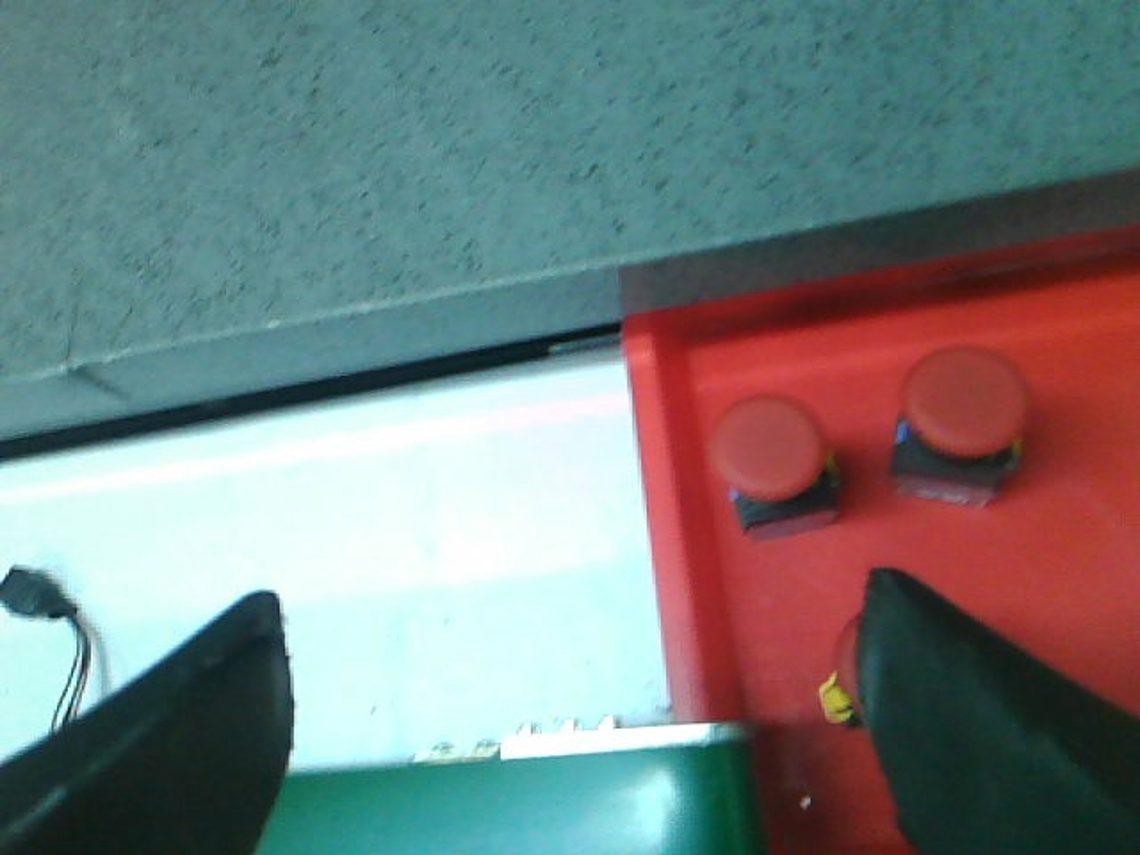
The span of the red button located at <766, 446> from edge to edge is 3.7 cm.
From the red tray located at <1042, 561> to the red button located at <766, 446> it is 12.1 cm.
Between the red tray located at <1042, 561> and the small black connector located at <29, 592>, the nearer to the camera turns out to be the red tray.
